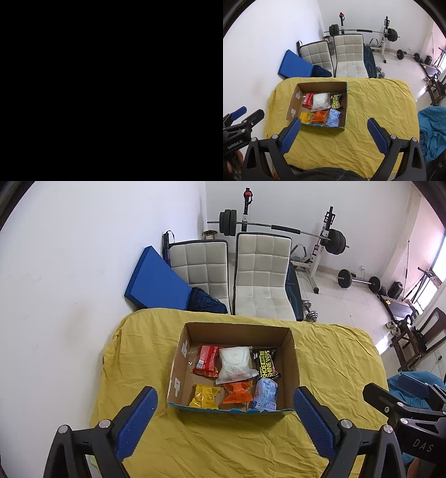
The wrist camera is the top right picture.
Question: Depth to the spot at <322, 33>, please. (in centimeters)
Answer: Its depth is about 177.5 centimeters.

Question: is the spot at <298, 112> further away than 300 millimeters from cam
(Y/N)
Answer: Y

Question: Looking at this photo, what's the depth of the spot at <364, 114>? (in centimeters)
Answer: Roughly 52.1 centimeters from the viewpoint.

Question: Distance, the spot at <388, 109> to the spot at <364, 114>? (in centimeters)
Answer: Roughly 17.8 centimeters in a straight line.

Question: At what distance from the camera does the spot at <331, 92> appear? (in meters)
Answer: I'd say 0.622 meters.

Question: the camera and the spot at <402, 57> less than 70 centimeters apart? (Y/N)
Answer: N

